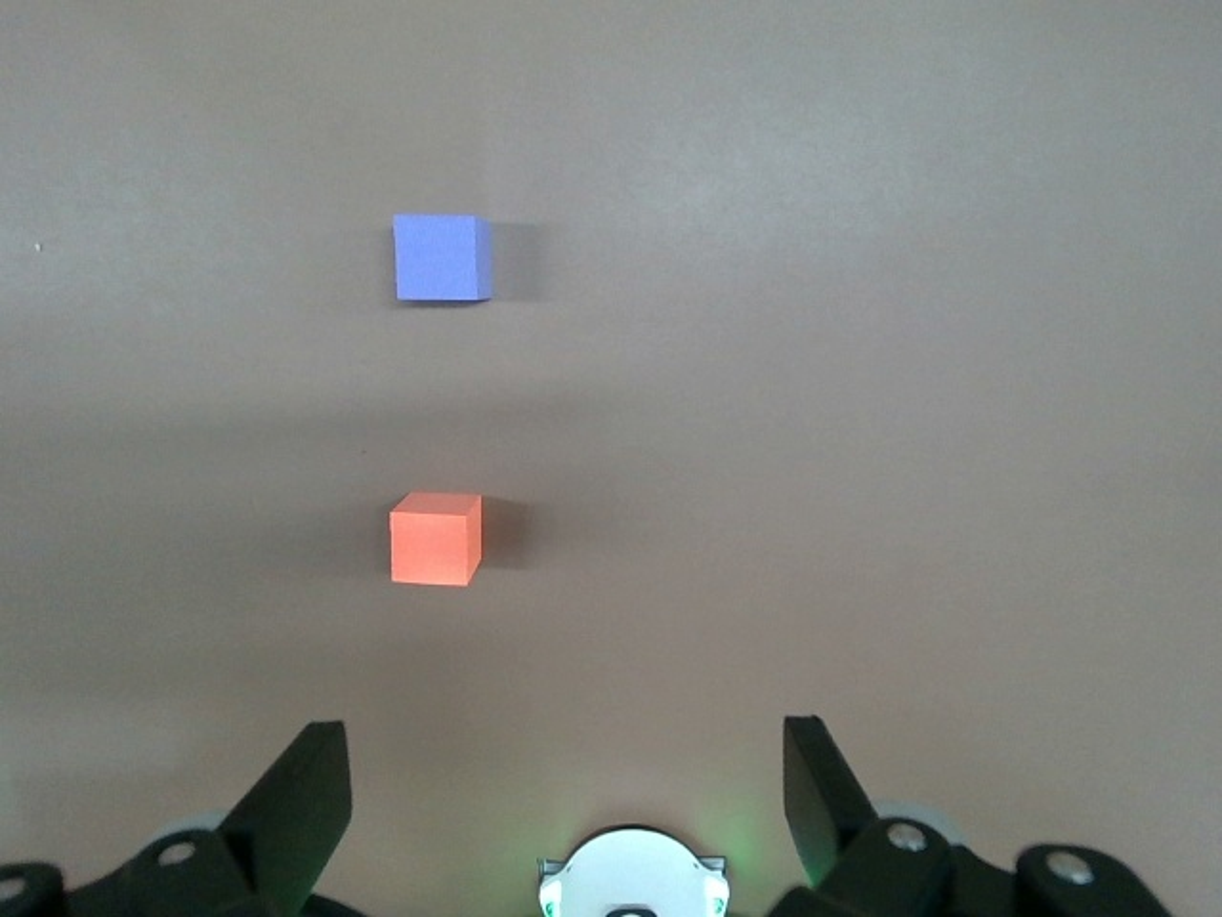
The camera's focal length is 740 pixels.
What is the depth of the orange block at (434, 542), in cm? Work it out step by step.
Physical size: about 7.6 cm
Edge pixels: (433, 582), (436, 493)
Size in pixels = sqrt((436 - 433)^2 + (582 - 493)^2) = 89 px
Depth = focal length * physical size / size in pixels = 740 * 7.6 / 89 = 63.2 cm
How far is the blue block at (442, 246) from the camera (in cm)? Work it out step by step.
Physical size: about 6.1 cm
Edge pixels: (442, 214), (442, 300)
Size in pixels = 300 - 214 = 86 px
Depth = focal length * physical size / size in pixels = 740 * 6.1 / 86 = 52.5 cm
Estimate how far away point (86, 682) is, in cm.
70.0
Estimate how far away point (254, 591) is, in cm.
67.3
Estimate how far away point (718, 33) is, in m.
0.550
